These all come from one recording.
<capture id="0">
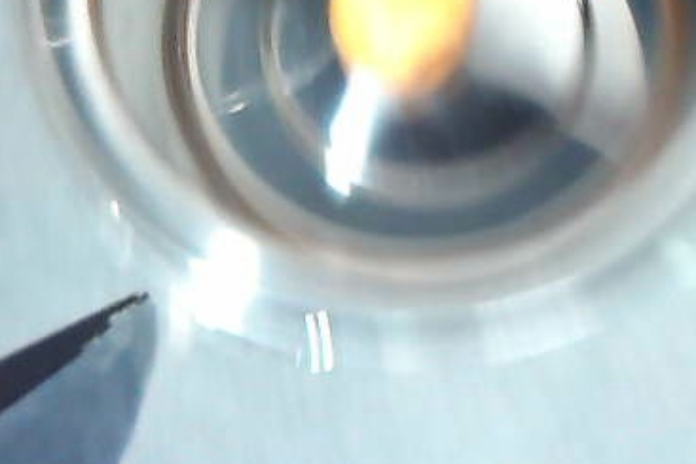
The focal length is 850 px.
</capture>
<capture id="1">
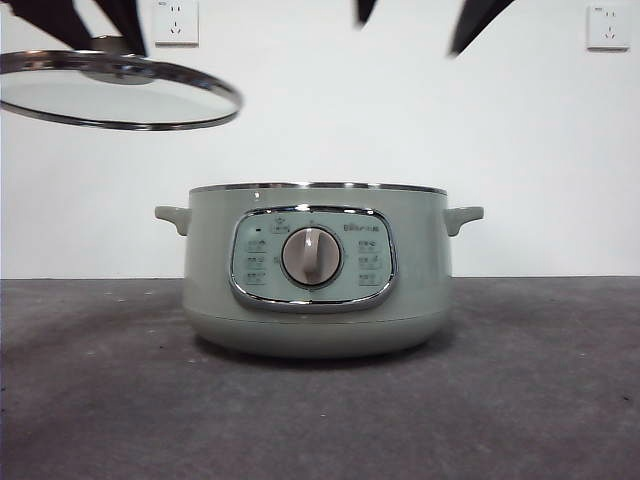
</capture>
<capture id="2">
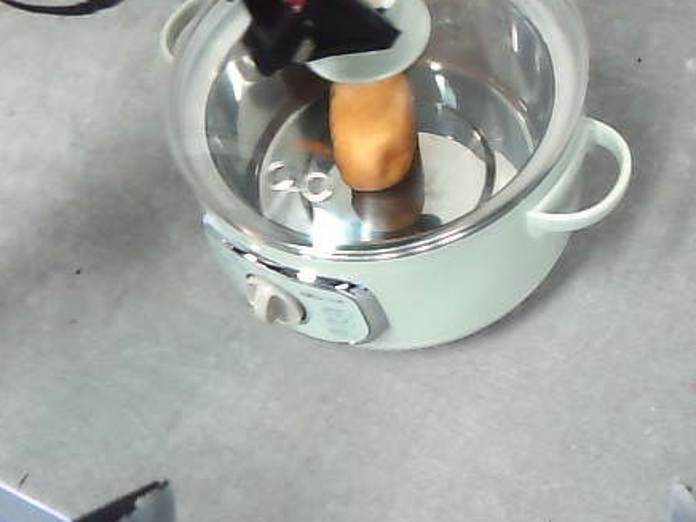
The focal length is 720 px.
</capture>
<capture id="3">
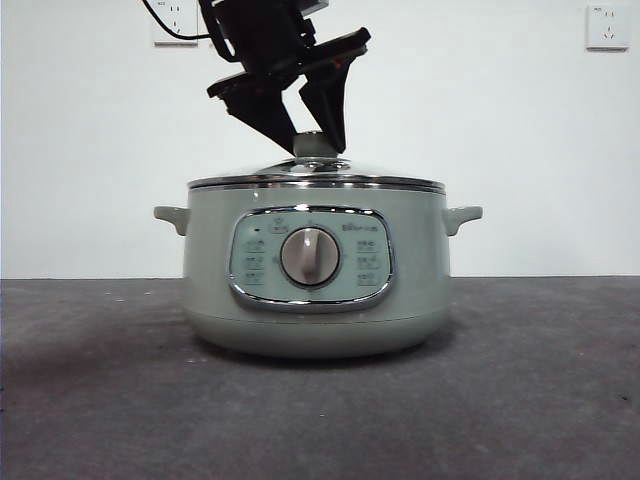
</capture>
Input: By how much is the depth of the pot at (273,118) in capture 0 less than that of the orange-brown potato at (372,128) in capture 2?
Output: 0.080m
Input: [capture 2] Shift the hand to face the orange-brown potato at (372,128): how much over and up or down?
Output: left 0.037m, then up 0.047m
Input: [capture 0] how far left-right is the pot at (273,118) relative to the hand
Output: left 0.077m
